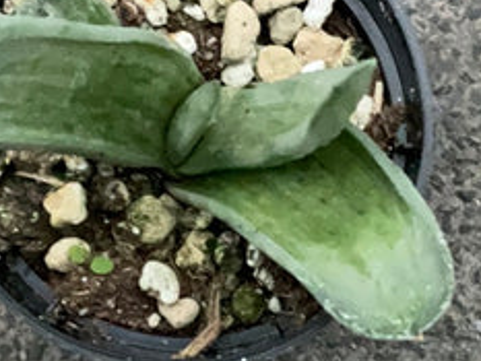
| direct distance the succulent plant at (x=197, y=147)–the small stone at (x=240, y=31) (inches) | 1.6 |
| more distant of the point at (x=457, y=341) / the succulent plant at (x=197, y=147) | point at (x=457, y=341) |
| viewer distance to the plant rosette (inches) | 11.8 |
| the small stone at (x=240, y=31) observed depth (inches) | 13.3 |
